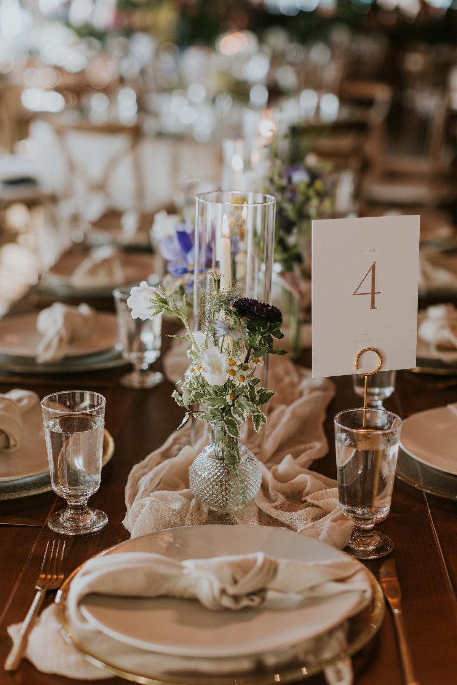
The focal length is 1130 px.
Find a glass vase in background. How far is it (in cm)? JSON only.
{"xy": [234, 248], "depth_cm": 142.9}
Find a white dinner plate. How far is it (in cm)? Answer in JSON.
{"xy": [219, 626], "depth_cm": 101.9}
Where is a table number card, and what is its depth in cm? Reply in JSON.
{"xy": [364, 292], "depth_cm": 123.2}
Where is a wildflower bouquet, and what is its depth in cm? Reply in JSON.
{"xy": [225, 359], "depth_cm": 116.8}
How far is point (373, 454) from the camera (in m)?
1.16
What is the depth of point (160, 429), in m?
1.49
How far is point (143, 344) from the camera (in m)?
1.66
